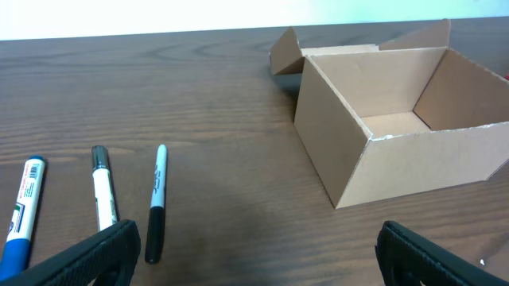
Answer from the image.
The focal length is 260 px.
**In camera terms, the target is the blue-capped marker at column 17, row 249: what left/right, up/down and forward/back move should the white marker at column 157, row 214 make to get there?**
Left: 102 mm, down: 21 mm and back: 31 mm.

**Which horizontal side of the box at column 402, row 114 does the robot's hand occupy in the photo?**
Left.

**To land on the box at column 402, row 114, should the white marker at column 157, row 214 move up or down on screen?**
Up.

**Judging by depth from the camera, is the box at column 402, row 114 closer or farther than the blue-capped marker at column 17, row 249?**
Farther.

